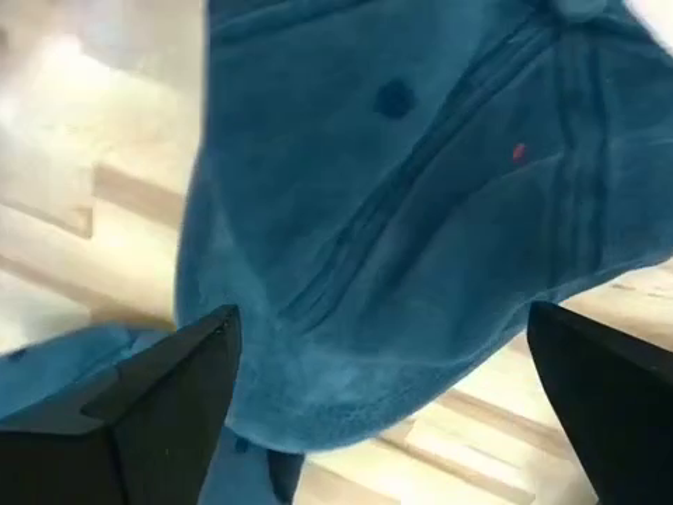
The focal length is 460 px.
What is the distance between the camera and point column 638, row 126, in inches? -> About 5.6 in.
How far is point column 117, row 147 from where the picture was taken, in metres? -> Looks like 0.217 m.
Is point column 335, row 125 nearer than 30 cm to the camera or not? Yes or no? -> yes
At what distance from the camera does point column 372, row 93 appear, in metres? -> Around 0.156 m.
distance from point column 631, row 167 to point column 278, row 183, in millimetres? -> Approximately 122 mm.
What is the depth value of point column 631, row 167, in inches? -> Looks like 5.8 in.
